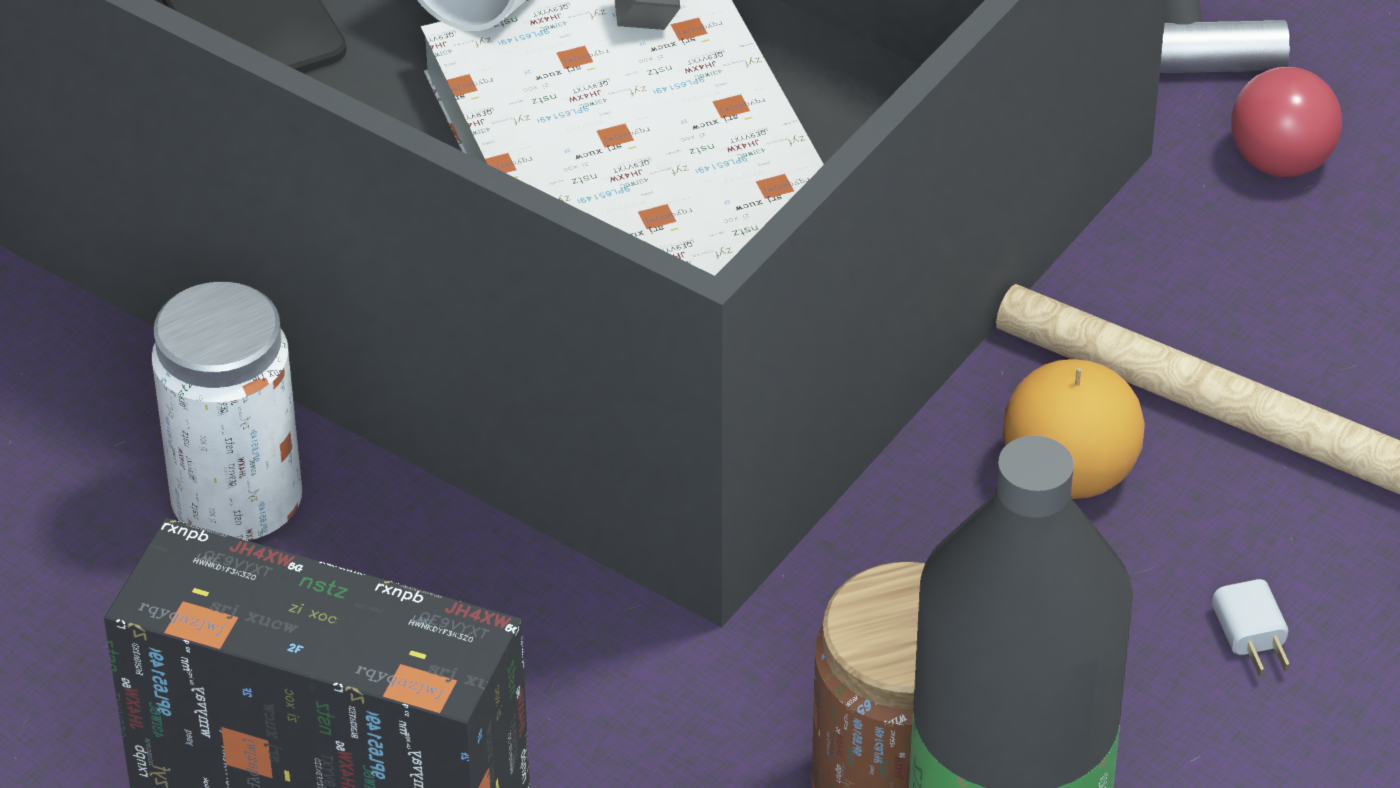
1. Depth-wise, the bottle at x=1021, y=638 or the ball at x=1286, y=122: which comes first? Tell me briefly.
Looks like the bottle.
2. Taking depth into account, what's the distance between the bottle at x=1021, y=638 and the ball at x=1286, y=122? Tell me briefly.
Around 0.58 m.
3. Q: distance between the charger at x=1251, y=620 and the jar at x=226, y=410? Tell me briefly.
Somewhere around 0.49 m.
